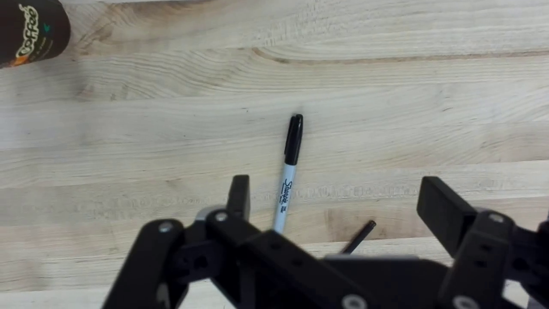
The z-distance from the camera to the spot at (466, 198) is 33.9 cm.
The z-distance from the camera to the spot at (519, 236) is 11.3 cm.
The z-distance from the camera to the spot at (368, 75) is 29.7 cm.
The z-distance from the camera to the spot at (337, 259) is 9.8 cm.
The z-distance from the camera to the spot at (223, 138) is 31.3 cm.
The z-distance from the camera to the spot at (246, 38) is 28.5 cm.
